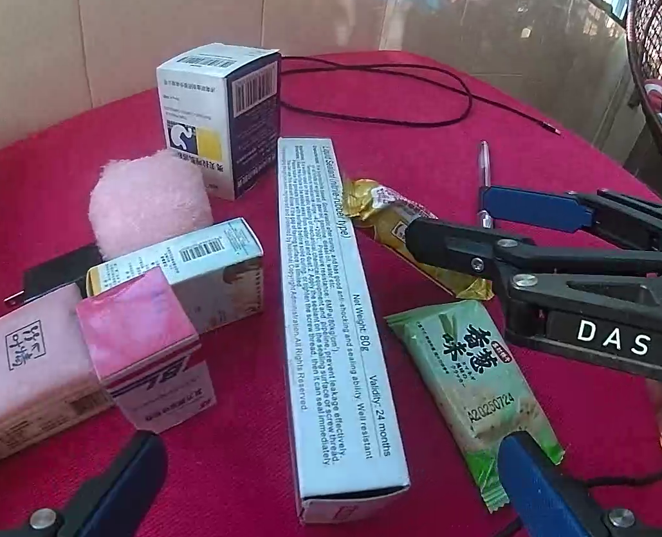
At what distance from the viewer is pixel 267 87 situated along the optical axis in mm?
203

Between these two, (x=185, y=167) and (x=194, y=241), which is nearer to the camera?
(x=194, y=241)

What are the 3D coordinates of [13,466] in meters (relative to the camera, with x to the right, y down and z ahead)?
(-0.128, 0.074, 0.105)

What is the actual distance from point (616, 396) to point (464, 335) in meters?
0.099

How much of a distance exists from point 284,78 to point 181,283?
310 millimetres

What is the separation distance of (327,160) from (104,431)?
154mm

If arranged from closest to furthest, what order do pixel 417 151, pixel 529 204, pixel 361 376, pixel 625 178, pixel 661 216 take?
pixel 361 376 → pixel 661 216 → pixel 529 204 → pixel 417 151 → pixel 625 178

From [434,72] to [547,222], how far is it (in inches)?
14.24

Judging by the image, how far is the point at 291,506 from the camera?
119 mm

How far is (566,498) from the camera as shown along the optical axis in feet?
0.216

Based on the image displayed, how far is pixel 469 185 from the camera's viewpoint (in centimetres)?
27.2

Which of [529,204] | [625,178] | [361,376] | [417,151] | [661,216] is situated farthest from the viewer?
[625,178]

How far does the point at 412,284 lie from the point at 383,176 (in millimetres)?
97

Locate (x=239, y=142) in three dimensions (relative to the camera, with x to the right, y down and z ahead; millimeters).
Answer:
(-49, -70, 205)

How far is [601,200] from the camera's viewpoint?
155 mm

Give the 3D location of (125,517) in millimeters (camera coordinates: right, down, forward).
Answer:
(-49, 57, 71)

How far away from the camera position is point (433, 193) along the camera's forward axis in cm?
25.7

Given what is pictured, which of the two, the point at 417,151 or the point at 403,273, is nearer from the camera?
the point at 403,273

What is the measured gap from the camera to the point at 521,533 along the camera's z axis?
4.49 inches

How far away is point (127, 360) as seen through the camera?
0.099m

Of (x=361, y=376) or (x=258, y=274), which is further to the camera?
(x=258, y=274)

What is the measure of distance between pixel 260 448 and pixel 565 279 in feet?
0.383

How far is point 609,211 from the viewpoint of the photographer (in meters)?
0.149
